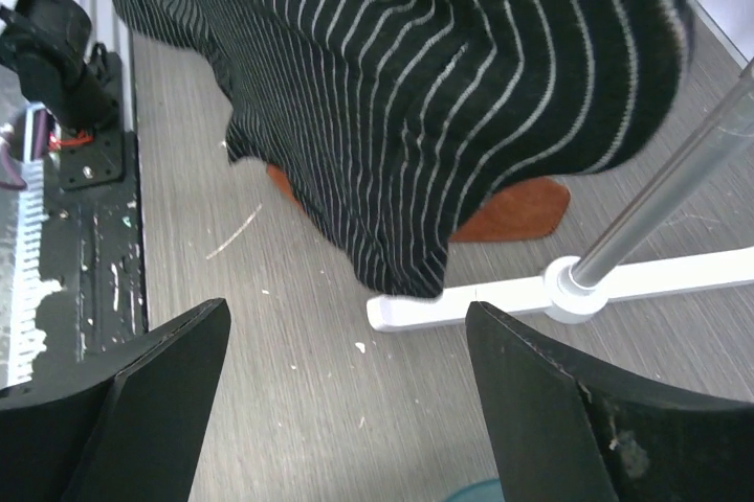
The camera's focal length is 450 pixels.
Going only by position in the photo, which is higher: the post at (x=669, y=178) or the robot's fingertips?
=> the post at (x=669, y=178)
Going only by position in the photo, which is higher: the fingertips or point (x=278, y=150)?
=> point (x=278, y=150)
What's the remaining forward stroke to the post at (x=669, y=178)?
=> about 11.8cm
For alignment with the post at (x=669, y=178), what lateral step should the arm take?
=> right by 18.6cm
